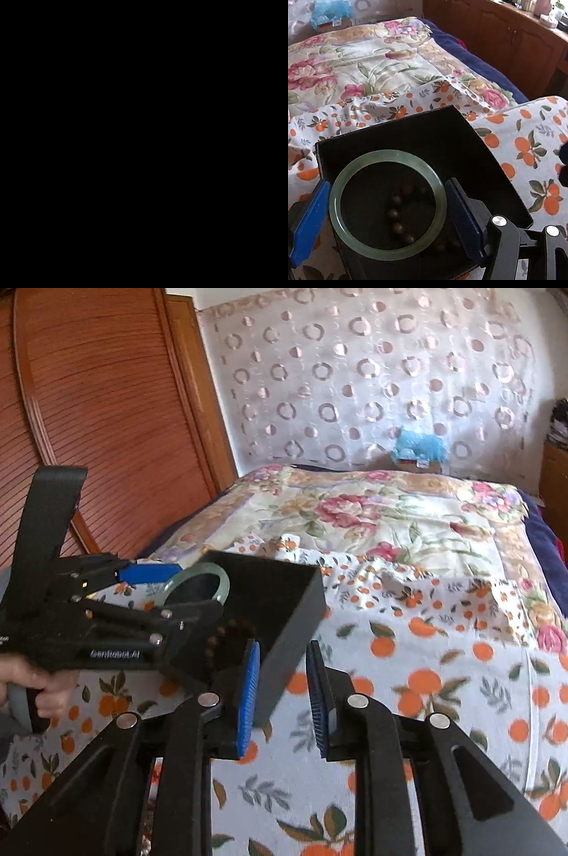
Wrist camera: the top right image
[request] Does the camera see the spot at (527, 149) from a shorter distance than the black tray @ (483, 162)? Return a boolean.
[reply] False
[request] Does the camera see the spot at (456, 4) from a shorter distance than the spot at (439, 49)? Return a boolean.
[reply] False
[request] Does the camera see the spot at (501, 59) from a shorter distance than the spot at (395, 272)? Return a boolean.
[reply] False
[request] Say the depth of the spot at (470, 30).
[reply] About 1.482 metres
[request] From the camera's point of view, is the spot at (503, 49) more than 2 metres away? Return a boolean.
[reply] False
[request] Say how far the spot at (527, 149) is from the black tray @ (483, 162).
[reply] About 0.118 metres
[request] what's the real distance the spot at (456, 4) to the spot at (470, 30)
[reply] About 0.270 metres
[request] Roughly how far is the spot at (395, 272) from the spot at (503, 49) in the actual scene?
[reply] About 1.522 metres
